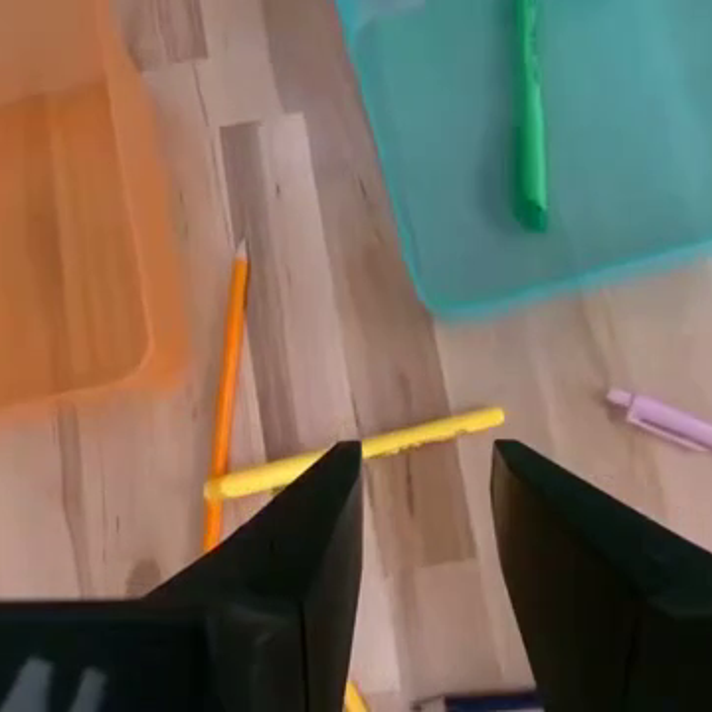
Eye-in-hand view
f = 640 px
Q1. How far do the arm's fingertips sit from the yellow pen at (426,434)? Round it.
A1. around 0.18 m

